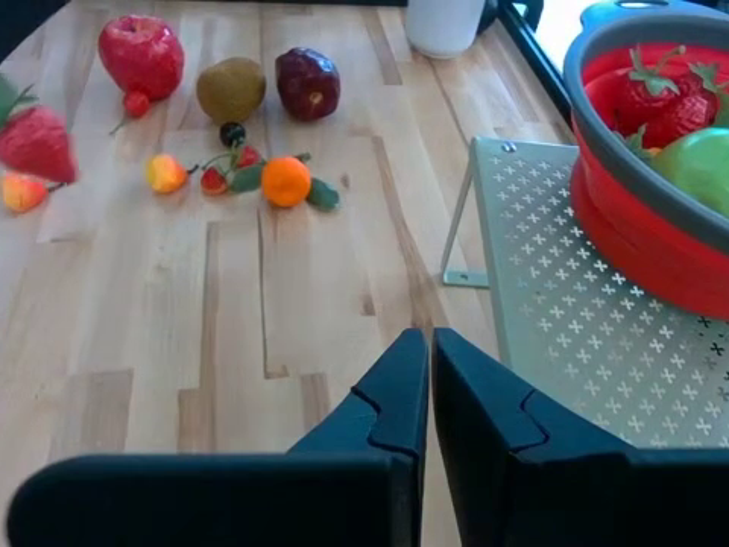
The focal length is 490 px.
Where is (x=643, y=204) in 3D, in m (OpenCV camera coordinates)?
(0.114, -0.028, 0.195)

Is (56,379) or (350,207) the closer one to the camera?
(56,379)

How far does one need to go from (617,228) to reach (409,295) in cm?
19.7

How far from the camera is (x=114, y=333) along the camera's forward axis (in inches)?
14.33

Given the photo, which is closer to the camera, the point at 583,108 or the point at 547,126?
the point at 583,108

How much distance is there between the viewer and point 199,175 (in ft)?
1.534

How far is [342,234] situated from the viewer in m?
0.437

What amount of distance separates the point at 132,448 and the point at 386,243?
0.801ft

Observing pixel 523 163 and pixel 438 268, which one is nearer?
pixel 523 163

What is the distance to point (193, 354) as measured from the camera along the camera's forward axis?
0.358m

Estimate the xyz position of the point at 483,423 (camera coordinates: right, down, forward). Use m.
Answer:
(0.016, 0.020, 0.066)

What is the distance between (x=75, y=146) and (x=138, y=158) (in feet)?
0.204

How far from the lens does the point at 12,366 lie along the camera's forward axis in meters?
0.344

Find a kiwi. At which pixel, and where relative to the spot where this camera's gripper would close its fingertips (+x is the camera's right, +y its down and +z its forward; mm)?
[233,88], offset (-143, -197, 376)

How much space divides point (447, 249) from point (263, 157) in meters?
0.211

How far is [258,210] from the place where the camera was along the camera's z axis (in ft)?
1.467

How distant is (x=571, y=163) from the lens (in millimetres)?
309

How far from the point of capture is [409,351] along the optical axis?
91 mm
